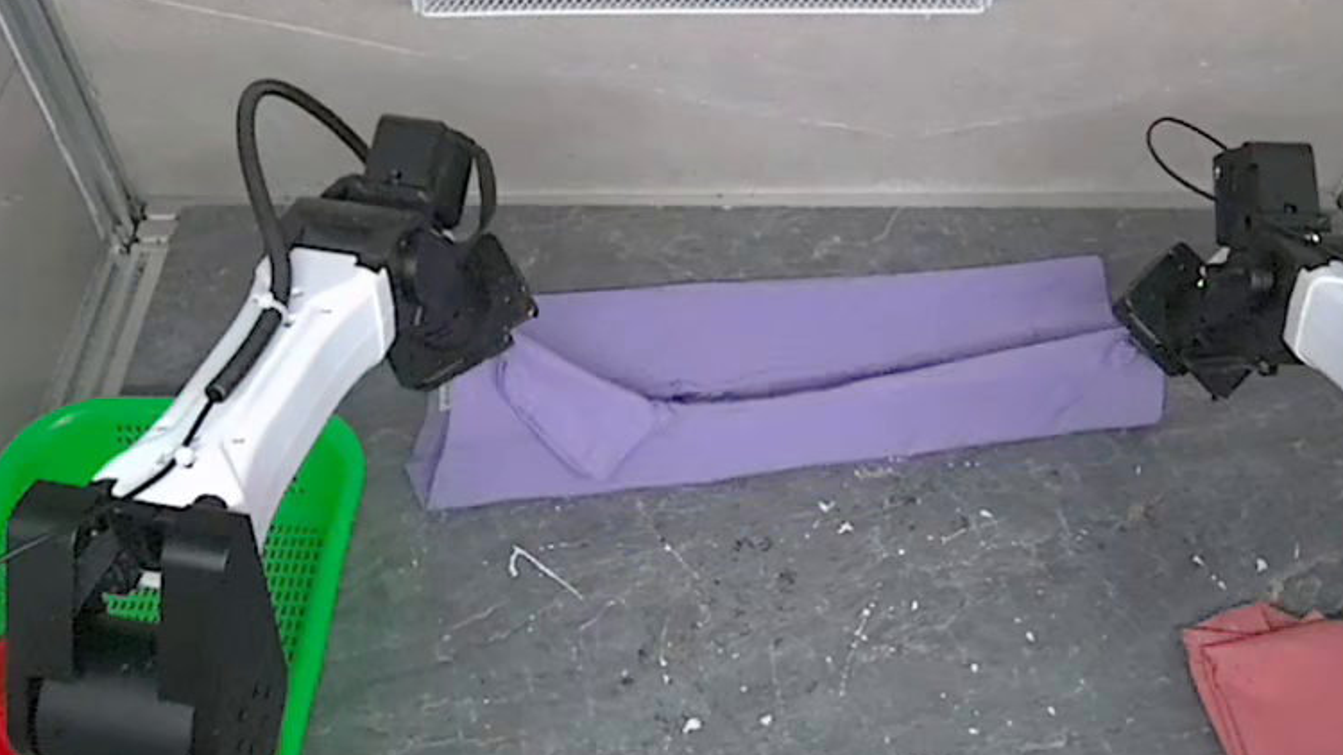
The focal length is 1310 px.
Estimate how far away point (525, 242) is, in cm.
119.9
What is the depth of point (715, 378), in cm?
107.0
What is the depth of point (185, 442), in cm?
54.3
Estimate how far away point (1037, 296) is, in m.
1.15
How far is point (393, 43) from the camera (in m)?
1.13
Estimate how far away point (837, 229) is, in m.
1.22
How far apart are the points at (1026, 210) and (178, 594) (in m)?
0.92
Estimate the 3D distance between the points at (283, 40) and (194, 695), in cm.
74.2
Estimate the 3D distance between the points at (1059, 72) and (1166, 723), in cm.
55.1
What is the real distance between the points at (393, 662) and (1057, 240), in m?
0.69
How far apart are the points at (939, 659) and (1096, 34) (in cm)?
54.6
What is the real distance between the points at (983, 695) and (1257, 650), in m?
0.20
